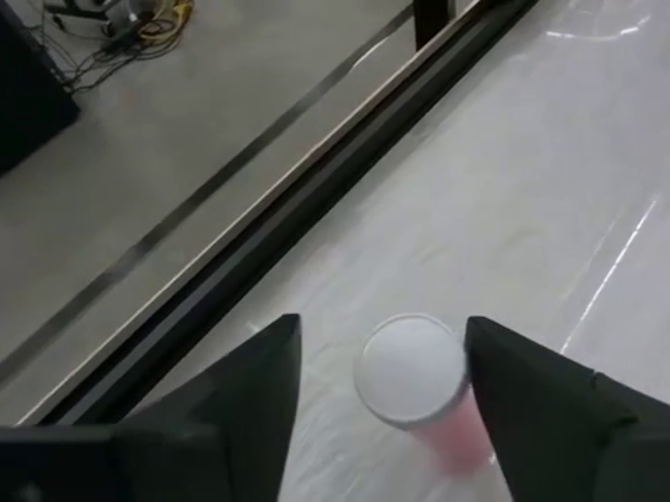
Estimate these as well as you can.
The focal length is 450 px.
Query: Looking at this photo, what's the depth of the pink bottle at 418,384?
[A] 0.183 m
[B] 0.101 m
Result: B
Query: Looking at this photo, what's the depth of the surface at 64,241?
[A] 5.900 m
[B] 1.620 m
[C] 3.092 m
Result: B
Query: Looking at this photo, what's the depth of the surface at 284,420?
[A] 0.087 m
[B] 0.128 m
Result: A
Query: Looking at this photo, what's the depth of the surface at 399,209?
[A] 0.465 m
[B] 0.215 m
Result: B
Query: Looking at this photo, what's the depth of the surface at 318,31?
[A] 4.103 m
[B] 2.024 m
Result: B
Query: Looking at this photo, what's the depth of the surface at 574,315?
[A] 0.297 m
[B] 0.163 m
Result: B
